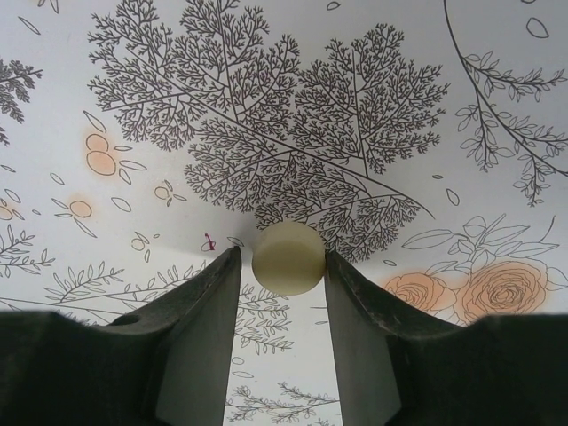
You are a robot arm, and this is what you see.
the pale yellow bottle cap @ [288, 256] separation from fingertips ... 1.3 cm
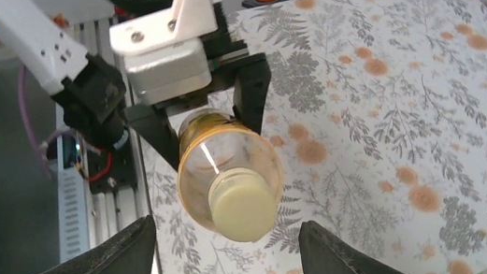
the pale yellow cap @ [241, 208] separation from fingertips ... 1.8 cm
